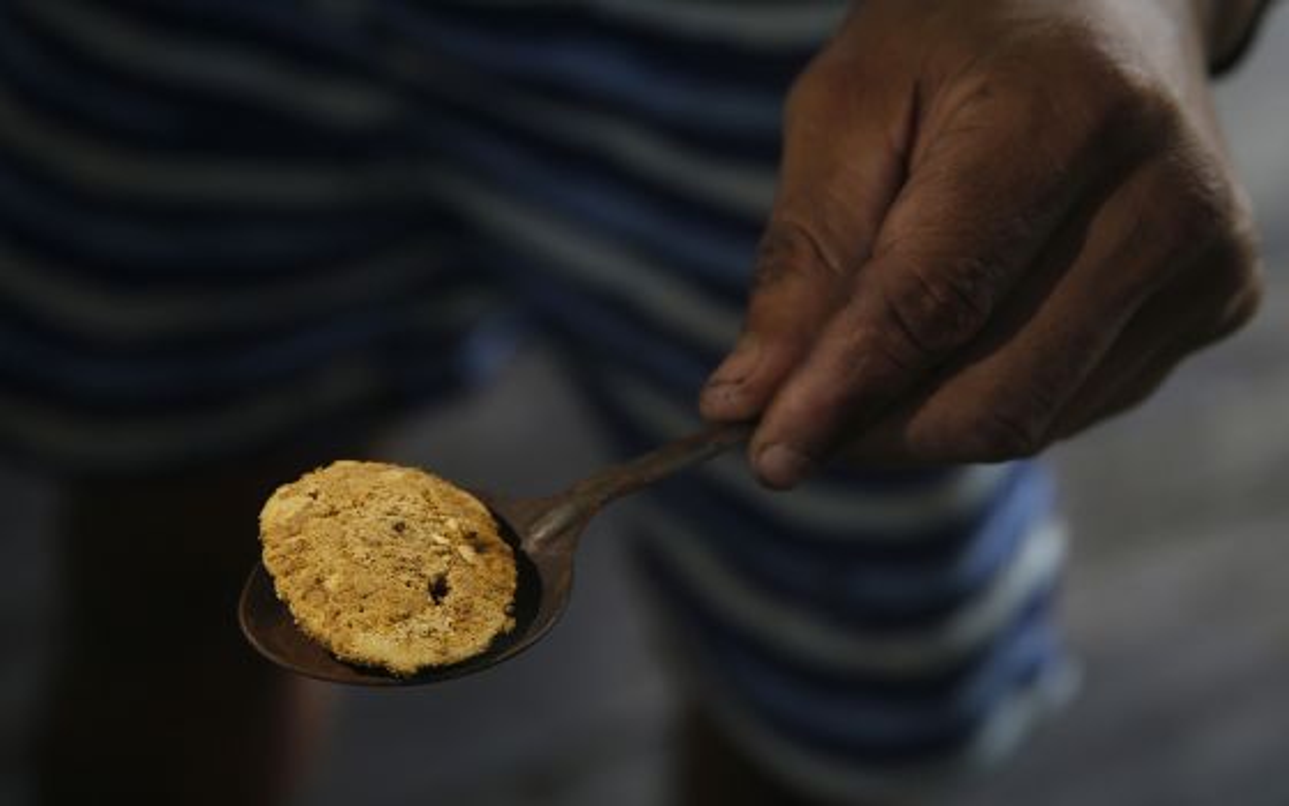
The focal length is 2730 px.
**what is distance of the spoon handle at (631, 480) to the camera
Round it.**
48 cm

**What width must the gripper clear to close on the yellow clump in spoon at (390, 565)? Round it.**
5 cm

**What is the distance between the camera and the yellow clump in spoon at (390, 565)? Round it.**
48 cm

